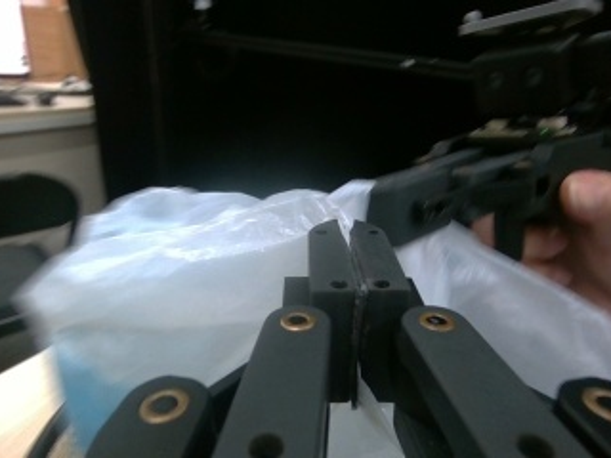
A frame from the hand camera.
which farther the surface at (58, 155) or the surface at (291, 48): the surface at (58, 155)
which farther the surface at (50, 107) or the surface at (600, 252): the surface at (50, 107)
which farther the surface at (191, 33) or the surface at (533, 58): the surface at (191, 33)
depth of the surface at (547, 273): 0.21 m
3D dist the surface at (58, 155) to the surface at (291, 48): 1.02 m
straight-line distance the surface at (50, 107) to the surface at (547, 273): 1.88 m
